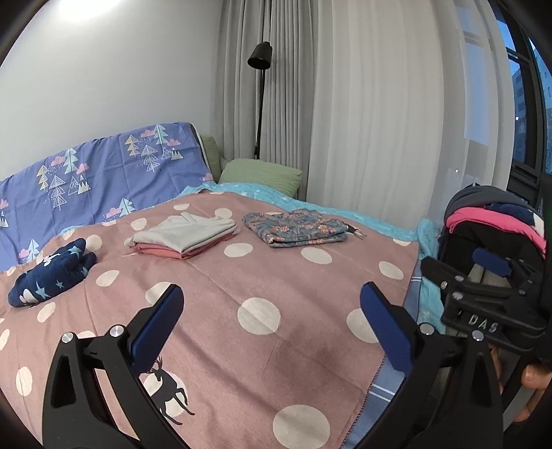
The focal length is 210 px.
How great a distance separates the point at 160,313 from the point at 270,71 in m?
1.396

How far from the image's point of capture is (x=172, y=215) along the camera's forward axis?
2.409 feet

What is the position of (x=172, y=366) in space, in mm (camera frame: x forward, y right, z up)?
(204, -131, -183)

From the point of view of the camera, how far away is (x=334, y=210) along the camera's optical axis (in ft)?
2.591

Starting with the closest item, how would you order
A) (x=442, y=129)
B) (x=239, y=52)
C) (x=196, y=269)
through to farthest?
1. (x=196, y=269)
2. (x=442, y=129)
3. (x=239, y=52)

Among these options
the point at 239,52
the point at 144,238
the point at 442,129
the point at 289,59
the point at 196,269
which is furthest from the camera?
the point at 239,52

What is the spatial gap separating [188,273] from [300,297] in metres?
0.211

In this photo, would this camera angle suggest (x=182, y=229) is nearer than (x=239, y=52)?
Yes

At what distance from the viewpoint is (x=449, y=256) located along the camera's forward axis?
1.195 ft

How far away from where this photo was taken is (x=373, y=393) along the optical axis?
178 millimetres

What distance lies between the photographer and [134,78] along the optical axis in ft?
3.107

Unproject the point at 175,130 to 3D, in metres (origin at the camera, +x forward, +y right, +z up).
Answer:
(1.183, -0.650, 0.623)

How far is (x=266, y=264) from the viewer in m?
0.401

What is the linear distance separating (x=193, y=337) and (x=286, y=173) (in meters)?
0.942

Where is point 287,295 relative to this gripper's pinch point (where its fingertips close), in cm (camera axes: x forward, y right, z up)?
(20.4, 2.1, -8.1)

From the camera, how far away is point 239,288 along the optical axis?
338 millimetres

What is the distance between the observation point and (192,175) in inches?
46.94

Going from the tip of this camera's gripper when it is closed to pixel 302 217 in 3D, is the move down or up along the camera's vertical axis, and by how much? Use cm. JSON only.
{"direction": "up", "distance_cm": 5.7}

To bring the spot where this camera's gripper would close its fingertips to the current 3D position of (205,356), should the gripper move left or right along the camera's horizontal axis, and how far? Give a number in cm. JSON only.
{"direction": "left", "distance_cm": 9.0}

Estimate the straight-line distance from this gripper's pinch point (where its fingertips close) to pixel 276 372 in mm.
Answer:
172

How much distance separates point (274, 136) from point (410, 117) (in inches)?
31.60

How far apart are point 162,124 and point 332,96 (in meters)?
1.054

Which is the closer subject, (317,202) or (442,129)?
(442,129)

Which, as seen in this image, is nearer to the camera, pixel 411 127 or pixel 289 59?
pixel 411 127

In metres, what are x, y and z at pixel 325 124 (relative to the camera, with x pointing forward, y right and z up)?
(1.031, 0.274, 0.544)

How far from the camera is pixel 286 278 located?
0.367 m

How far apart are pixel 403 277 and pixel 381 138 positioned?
731 mm
